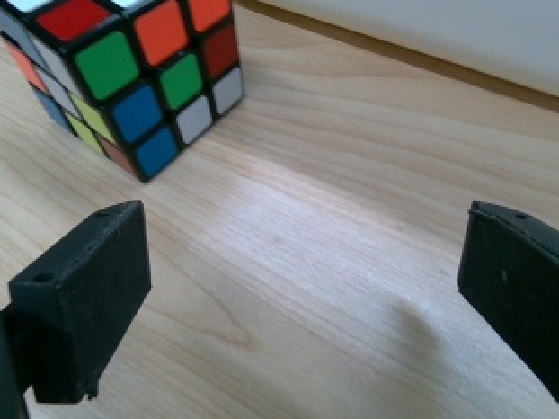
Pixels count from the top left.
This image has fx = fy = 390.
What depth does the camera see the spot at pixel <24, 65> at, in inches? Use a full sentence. The distance between the lens and the spot at pixel <24, 65> is 5.0 in.
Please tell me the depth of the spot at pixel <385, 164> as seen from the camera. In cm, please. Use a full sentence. In camera coordinates, the spot at pixel <385, 164> has a depth of 14.5 cm.
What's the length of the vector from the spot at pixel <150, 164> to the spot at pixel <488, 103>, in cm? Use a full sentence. The actual distance between the spot at pixel <150, 164> and the spot at pixel <488, 103> is close to 13.6 cm.
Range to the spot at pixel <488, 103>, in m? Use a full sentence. The distance from the camera to the spot at pixel <488, 103> is 0.162 m.
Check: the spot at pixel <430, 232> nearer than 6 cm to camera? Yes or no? No
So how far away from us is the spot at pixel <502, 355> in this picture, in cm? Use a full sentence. The camera is separated from the spot at pixel <502, 355> by 10.9 cm.
